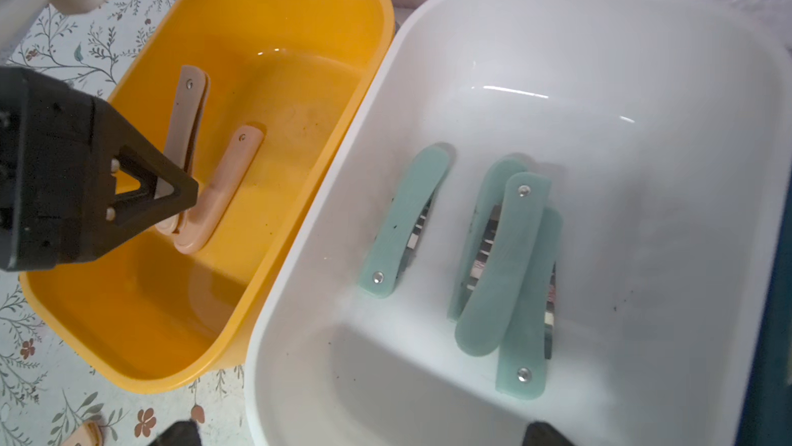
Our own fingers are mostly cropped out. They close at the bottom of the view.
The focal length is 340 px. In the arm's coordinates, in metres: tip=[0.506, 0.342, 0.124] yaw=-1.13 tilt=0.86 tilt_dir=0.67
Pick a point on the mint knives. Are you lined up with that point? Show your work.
Mint knives: pixel (500, 262)
Spot straight below the gripper: (408, 418)
Error right in the image ≈ 0.053 m
Error up in the image ≈ 0.073 m
Image right, in the arm's axes = (cos(yaw), sin(yaw)) = (cos(-1.13), sin(-1.13)) = (0.427, -0.904)
Image up, in the arm's axes = (-sin(yaw), cos(yaw)) = (0.904, 0.427)
Move = error right * image right + error up * image up = 0.053 * (0.427, -0.904) + 0.073 * (0.904, 0.427) = (0.089, -0.017) m
Goal = tip + move = (0.506, 0.342) + (0.089, -0.017) = (0.595, 0.325) m
Length of the move = sqrt(0.089^2 + (-0.017)^2) = 0.091 m
Lined up (within 0.02 m)? 0.091 >= 0.02, so no
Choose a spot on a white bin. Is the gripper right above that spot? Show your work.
White bin: pixel (563, 30)
Spot straight below the gripper: (408, 418)
Error right in the image ≈ 0.097 m
Error up in the image ≈ 0.184 m
Image right, in the arm's axes = (cos(yaw), sin(yaw)) = (cos(-1.13), sin(-1.13)) = (0.427, -0.904)
Image up, in the arm's axes = (-sin(yaw), cos(yaw)) = (0.904, 0.427)
Move = error right * image right + error up * image up = 0.097 * (0.427, -0.904) + 0.184 * (0.904, 0.427) = (0.208, -0.009) m
Goal = tip + move = (0.506, 0.342) + (0.208, -0.009) = (0.714, 0.333) m
Length of the move = sqrt(0.208^2 + (-0.009)^2) = 0.208 m
Lined up (within 0.02 m)? 0.208 >= 0.02, so no
